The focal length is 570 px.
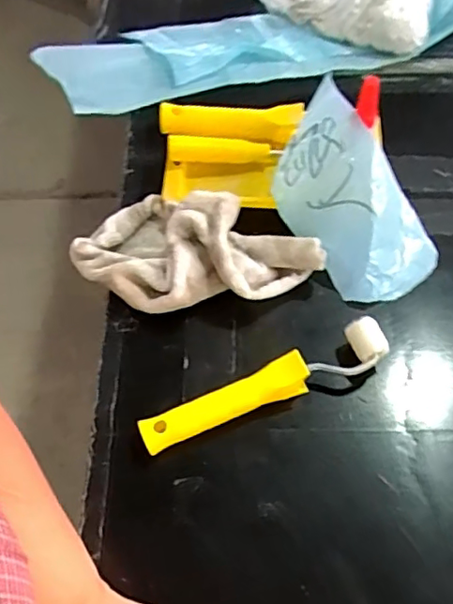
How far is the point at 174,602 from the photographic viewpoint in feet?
1.232

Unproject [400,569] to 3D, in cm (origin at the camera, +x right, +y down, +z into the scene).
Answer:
(12.1, 18.7, 37.8)

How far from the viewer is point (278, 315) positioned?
1.611 ft

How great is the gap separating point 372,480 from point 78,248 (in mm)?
309

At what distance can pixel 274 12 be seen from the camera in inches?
26.83

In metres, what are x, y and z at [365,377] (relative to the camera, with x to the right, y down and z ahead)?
(0.112, 0.061, 0.451)

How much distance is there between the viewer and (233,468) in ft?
1.378

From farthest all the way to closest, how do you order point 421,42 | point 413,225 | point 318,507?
point 421,42
point 413,225
point 318,507

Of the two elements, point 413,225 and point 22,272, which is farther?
point 22,272

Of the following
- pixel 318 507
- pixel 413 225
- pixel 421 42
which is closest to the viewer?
pixel 318 507

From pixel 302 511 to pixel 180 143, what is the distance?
1.105 feet

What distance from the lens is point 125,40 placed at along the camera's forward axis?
670mm

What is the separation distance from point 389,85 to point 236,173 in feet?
0.716

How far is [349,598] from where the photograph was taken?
1.217 feet

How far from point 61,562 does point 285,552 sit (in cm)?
14.9

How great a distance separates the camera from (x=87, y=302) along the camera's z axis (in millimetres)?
1615

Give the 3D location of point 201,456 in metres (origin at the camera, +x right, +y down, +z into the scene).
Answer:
(-0.019, 0.116, 0.426)

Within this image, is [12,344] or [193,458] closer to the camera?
[193,458]

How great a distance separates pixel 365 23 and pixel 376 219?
286mm

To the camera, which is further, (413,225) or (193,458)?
(413,225)

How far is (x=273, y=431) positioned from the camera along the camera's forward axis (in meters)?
0.432

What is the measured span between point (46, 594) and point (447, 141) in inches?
23.61

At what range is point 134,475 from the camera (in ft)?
1.390
